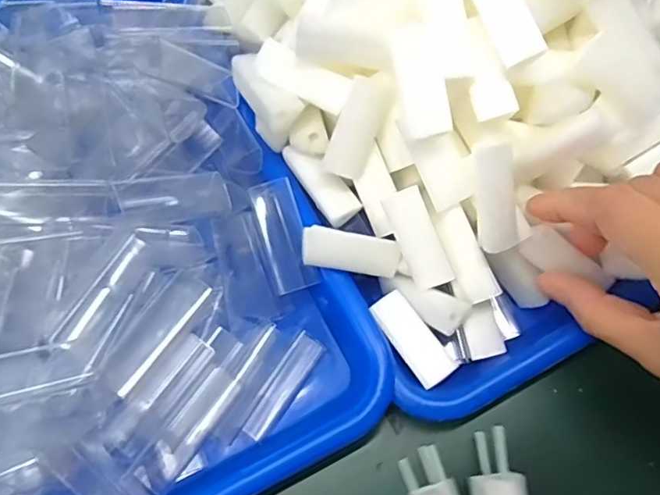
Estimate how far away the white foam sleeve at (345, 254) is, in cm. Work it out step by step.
Edge pixels: (302, 242), (400, 262)
True span ≈ 4.7 cm
Apparent span = √((400 − 302)² + (262 − 242)²) = 100 px
Focal length ≈ 560 px
Depth = focal length × true span ÷ apparent span = 560 × 4.7 ÷ 100 = 26.3 cm
